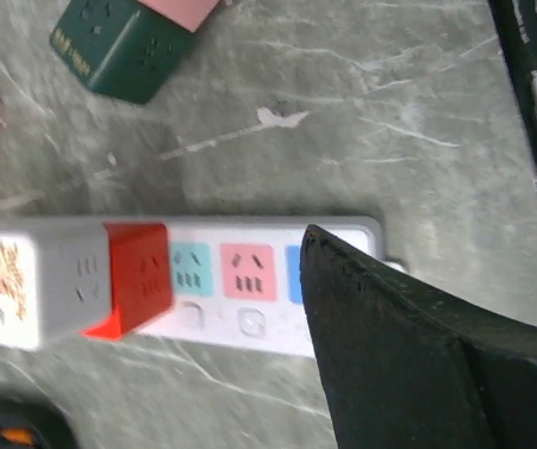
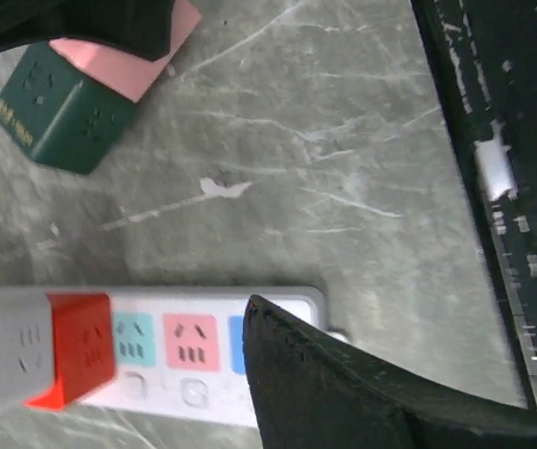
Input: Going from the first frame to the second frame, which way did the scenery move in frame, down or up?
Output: Down.
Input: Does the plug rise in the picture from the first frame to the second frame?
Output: No.
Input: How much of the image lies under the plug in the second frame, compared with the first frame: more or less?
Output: Less.
